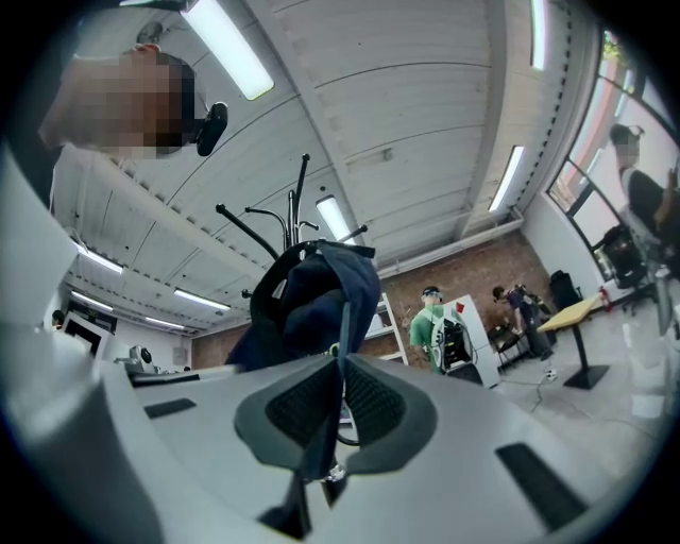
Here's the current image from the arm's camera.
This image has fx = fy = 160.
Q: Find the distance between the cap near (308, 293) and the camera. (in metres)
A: It's 0.22 meters away.
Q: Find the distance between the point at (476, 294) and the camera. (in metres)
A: It's 2.62 meters away.
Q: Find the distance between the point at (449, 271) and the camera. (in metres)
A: It's 2.98 meters away.
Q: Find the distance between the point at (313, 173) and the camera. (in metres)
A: It's 1.50 meters away.
